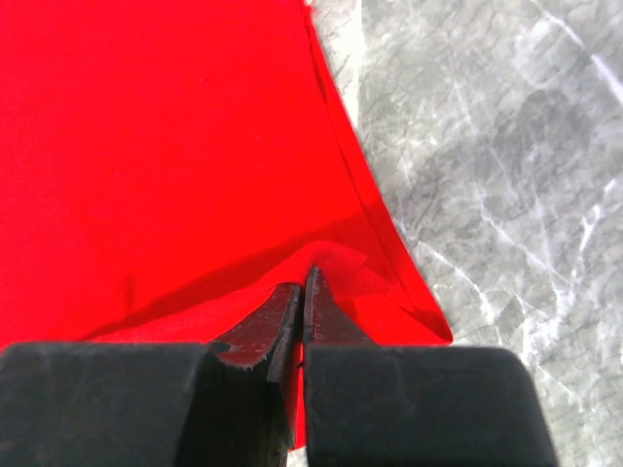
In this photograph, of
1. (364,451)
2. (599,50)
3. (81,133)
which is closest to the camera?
(364,451)

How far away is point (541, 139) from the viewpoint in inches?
8.02

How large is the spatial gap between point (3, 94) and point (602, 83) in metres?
0.339

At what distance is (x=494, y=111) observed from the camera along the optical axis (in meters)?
0.204

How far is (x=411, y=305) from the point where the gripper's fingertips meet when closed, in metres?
0.098

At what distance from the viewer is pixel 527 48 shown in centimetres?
19.7

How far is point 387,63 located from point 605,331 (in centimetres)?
19.6

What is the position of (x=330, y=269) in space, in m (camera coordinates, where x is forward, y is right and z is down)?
(0.223, 0.006, 0.022)

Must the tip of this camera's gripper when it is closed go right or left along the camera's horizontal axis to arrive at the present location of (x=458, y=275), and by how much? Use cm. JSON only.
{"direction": "right", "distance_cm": 8.5}

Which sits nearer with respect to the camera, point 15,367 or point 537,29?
point 15,367

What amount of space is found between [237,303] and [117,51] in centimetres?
16.3

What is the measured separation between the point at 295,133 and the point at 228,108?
1.62 inches

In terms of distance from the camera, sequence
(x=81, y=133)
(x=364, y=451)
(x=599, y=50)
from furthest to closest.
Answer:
(x=81, y=133), (x=599, y=50), (x=364, y=451)

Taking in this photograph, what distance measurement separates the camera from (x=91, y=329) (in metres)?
0.251

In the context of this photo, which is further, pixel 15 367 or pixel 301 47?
pixel 301 47

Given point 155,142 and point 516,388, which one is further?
point 155,142

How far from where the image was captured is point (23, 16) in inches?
8.61

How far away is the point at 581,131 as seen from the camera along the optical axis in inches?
7.91

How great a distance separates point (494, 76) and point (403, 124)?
5.3 cm

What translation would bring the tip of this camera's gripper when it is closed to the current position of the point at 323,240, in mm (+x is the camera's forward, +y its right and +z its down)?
(73, 8, -13)

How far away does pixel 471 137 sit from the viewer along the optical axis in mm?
207

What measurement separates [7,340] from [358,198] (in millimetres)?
255

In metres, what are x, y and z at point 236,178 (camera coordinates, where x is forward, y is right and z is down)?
(0.222, -0.048, -0.031)

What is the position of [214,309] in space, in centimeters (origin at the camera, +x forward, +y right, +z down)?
(24.1, -6.6, 5.0)

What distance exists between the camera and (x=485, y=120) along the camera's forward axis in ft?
0.673

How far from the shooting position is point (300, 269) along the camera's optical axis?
0.738ft

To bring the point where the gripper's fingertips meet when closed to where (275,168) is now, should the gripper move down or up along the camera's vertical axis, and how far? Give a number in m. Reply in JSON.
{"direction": "up", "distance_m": 0.054}
